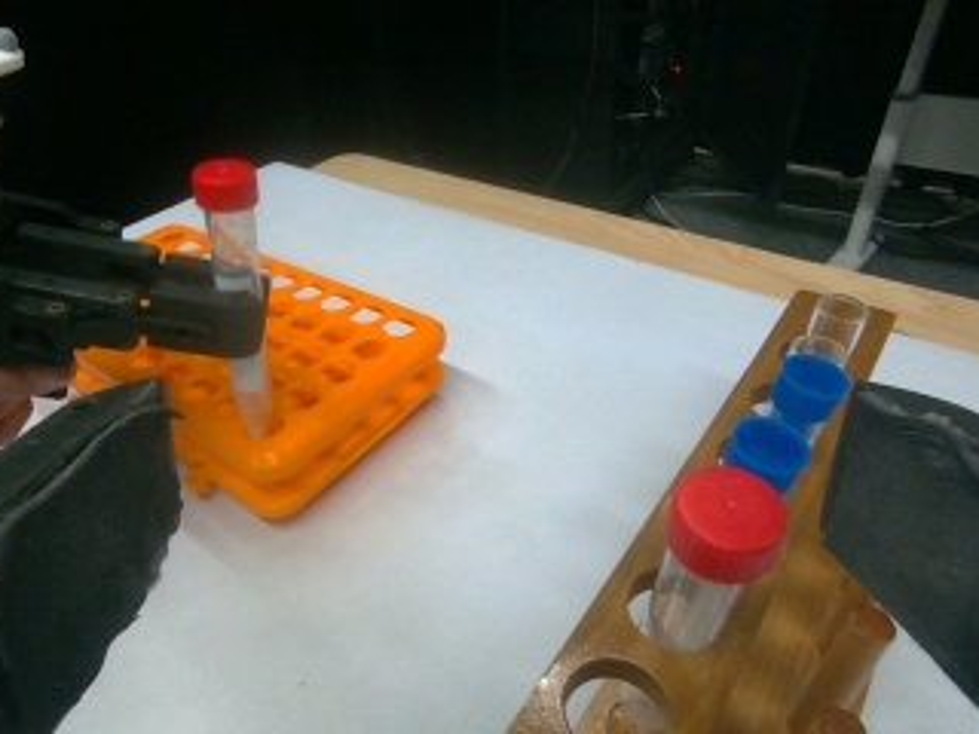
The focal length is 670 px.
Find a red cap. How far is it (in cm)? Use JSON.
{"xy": [726, 521], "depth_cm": 12.3}
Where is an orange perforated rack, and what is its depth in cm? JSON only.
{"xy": [353, 347], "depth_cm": 32.5}
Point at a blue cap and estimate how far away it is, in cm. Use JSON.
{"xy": [766, 451], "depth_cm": 14.7}
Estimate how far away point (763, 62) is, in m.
1.560
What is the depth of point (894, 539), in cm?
7.5
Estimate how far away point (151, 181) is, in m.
1.228
